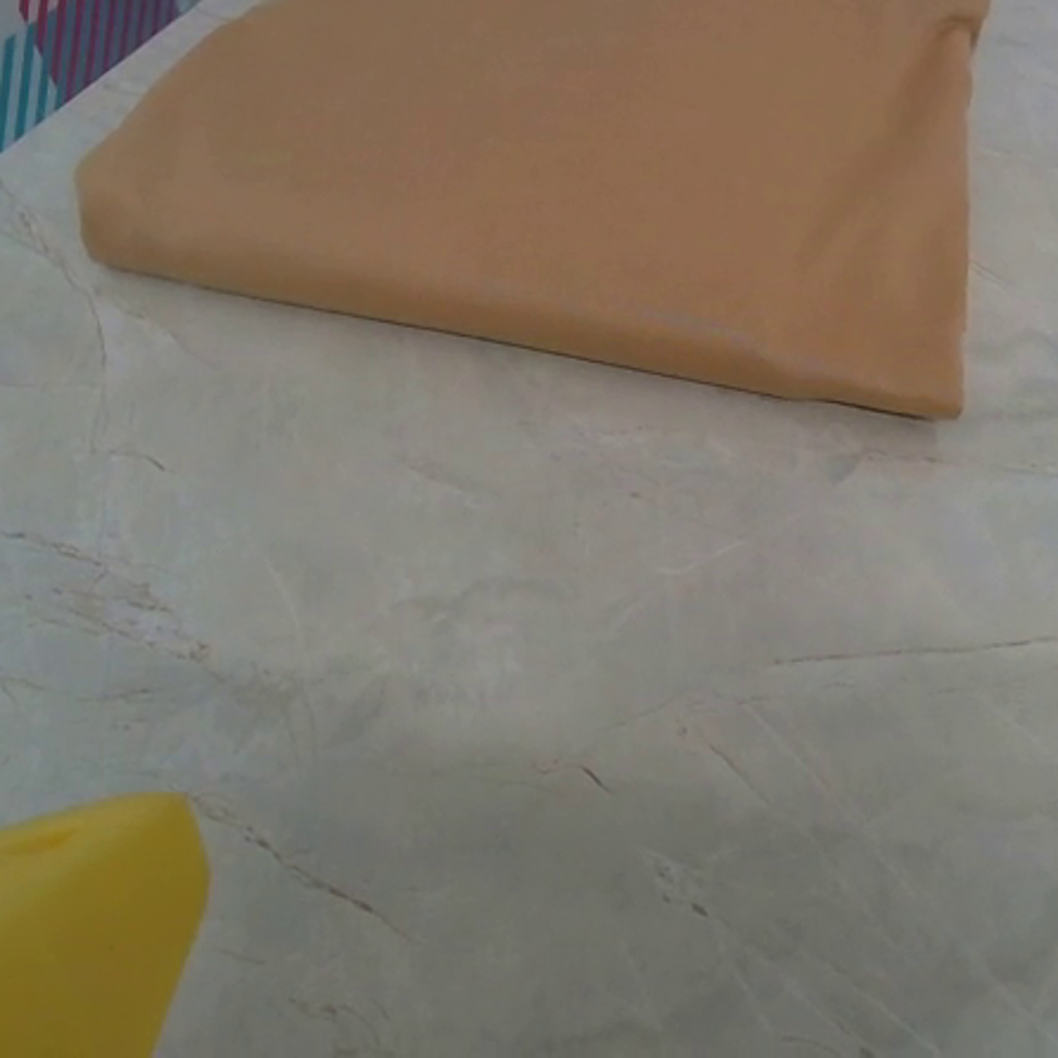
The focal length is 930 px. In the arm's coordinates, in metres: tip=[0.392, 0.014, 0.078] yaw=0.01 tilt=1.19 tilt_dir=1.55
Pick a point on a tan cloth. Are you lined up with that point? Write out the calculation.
Tan cloth: at (634, 145)
Where the gripper would land if lowered straight down: (639, 1000)
Gap right in the image ≈ -0.005 m
Gap up in the image ≈ 0.203 m
Image right, in the arm's axes = (cos(yaw), sin(yaw)) = (cos(0.01), sin(0.01)) = (1.000, 0.010)
Image up, in the arm's axes = (-sin(yaw), cos(yaw)) = (-0.010, 1.000)
Move = gap right × image right + gap up × image up = -0.005 × (1.000, 0.010) + 0.203 × (-0.010, 1.000) = (-0.007, 0.203) m
Goal = tip + move = (0.392, 0.014) + (-0.007, 0.203) = (0.385, 0.217) m
Length of the move = √((-0.007)² + 0.203²) = 0.203 m
Lined up (within 0.02 m)? 0.203 ≥ 0.02, so no
